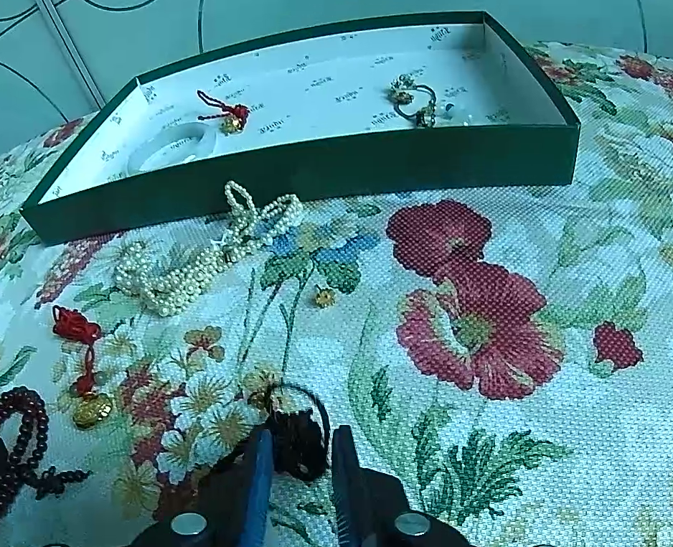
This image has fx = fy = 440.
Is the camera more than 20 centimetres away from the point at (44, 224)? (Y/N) Y
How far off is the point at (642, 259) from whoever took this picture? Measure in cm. about 16.4 centimetres
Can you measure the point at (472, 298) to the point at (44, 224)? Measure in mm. about 259 millimetres
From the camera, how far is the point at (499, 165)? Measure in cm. about 19.9 centimetres
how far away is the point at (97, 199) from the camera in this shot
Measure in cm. about 22.7 centimetres
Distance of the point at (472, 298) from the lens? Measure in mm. about 167 millimetres
